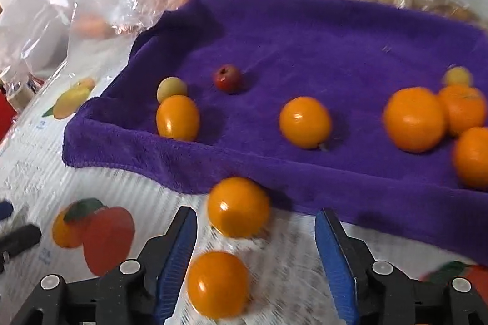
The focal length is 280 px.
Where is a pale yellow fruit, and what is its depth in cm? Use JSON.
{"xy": [171, 86], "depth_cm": 21.4}
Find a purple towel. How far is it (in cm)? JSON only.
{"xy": [345, 53], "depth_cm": 24.1}
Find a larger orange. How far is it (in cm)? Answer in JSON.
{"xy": [415, 123], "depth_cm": 14.9}
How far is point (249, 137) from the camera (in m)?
0.195
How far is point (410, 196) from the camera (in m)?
0.121
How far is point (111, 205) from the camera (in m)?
0.181
